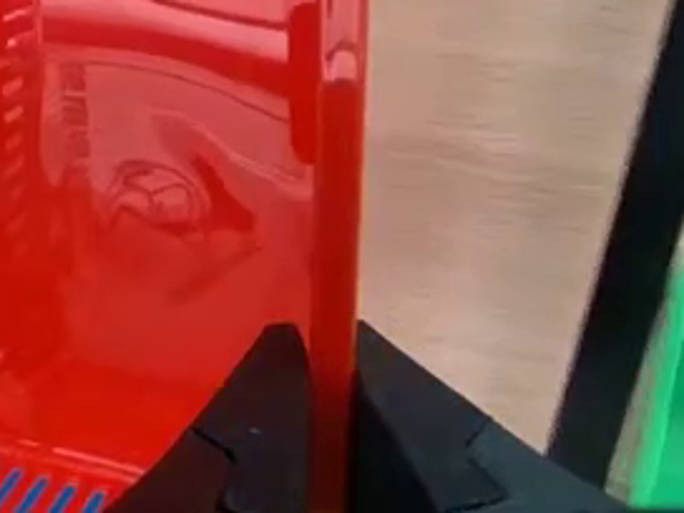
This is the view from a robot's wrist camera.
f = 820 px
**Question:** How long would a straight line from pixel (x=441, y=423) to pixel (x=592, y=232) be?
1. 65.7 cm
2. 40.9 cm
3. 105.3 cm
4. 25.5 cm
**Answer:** 4

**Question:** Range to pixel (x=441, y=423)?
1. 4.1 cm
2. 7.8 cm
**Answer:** 2

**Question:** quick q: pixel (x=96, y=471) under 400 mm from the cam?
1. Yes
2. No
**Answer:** 1

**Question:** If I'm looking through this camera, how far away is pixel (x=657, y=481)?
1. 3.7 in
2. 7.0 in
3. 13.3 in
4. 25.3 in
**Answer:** 3

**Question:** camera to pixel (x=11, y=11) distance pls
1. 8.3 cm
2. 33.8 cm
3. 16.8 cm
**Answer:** 3

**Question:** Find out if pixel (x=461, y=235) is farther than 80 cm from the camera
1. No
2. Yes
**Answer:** 1

